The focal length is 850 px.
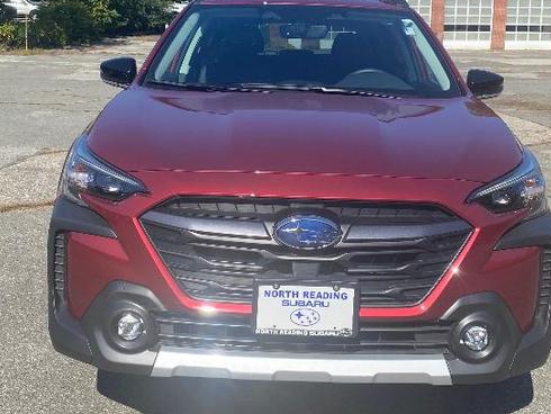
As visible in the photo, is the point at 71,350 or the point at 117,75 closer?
the point at 71,350

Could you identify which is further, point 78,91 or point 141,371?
point 78,91

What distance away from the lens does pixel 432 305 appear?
9.66 ft

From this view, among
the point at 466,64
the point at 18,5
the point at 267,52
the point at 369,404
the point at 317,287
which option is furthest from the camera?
the point at 18,5

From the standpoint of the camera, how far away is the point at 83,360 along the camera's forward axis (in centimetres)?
312

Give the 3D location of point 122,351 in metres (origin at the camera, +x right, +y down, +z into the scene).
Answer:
(-0.54, 0.50, 3.02)

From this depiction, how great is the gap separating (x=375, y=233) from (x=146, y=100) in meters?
1.44

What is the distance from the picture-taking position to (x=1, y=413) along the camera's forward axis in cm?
345

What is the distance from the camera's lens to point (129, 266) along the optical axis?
9.80ft

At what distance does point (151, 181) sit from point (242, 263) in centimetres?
44

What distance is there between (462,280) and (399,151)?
56 centimetres

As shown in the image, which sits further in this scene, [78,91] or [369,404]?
[78,91]

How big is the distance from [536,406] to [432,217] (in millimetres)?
1149

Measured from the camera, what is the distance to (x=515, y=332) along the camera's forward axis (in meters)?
3.06

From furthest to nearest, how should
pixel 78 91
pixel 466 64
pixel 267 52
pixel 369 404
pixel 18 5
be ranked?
1. pixel 18 5
2. pixel 466 64
3. pixel 78 91
4. pixel 267 52
5. pixel 369 404

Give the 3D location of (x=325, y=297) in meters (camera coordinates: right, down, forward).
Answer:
(0.17, 0.31, 2.92)

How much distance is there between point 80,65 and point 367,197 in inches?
953

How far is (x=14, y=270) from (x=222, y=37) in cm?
192

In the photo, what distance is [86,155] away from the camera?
331cm

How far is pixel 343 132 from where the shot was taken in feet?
11.2

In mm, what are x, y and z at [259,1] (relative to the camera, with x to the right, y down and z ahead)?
(-98, -1231, 5040)

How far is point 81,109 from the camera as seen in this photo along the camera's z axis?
13.6 meters

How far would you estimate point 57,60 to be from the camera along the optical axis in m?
28.6
